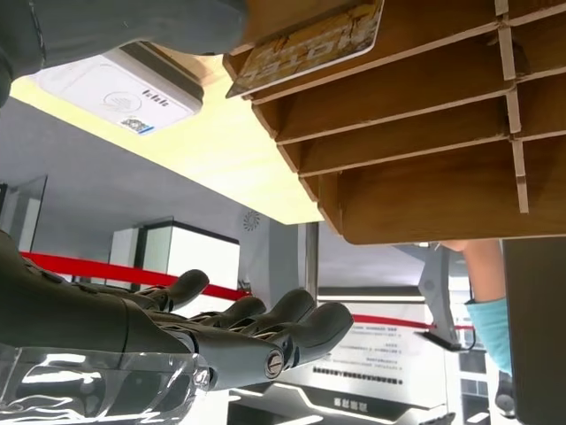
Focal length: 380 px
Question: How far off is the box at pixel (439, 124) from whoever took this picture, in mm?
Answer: Around 178mm.

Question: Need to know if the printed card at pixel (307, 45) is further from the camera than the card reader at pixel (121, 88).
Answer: No.

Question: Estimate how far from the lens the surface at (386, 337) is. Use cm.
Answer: Around 635cm.

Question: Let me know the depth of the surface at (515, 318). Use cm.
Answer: Around 27cm.

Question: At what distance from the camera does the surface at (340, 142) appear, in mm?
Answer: Around 203mm.

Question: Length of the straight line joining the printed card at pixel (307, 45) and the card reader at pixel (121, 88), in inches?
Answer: Around 8in.

